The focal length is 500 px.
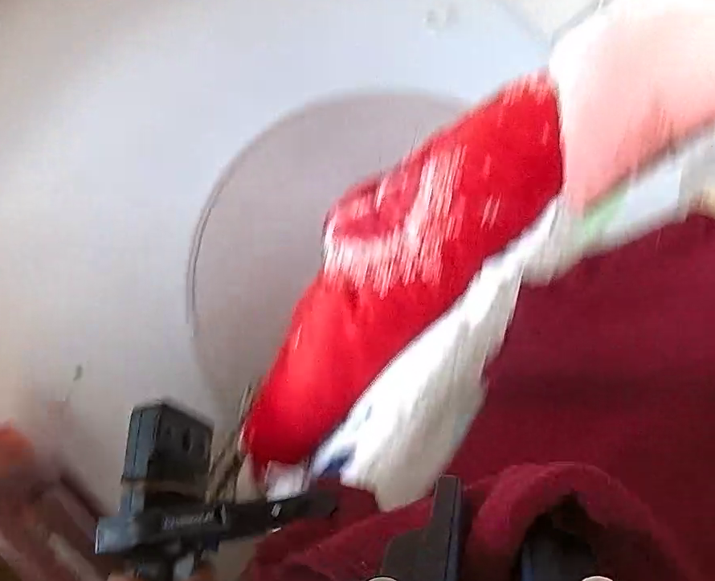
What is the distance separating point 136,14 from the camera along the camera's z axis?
1.690 meters

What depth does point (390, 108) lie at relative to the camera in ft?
6.212

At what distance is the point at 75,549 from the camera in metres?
1.424

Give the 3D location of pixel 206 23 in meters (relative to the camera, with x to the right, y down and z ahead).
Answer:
(-0.675, -1.097, 1.770)

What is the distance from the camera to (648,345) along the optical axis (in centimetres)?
29.0

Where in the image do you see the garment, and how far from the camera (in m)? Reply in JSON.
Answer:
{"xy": [714, 374], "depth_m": 0.219}

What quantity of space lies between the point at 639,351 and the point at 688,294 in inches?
2.23

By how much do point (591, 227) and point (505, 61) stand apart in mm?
1905

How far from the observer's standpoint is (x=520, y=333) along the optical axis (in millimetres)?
463

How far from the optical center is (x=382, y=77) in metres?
1.920

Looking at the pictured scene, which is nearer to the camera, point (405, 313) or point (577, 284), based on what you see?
point (577, 284)

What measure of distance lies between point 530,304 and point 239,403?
4.353 feet

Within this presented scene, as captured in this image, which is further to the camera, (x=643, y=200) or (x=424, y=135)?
(x=424, y=135)

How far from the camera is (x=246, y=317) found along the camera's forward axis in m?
1.653

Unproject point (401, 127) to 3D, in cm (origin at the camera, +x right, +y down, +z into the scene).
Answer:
(14.8, -64.6, 188.6)

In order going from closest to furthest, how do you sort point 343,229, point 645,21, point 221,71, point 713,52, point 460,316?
point 713,52 → point 645,21 → point 460,316 → point 343,229 → point 221,71

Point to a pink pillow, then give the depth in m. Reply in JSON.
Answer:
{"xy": [674, 109], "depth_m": 0.469}

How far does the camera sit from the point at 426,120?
1927 millimetres

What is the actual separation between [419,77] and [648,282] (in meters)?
1.854
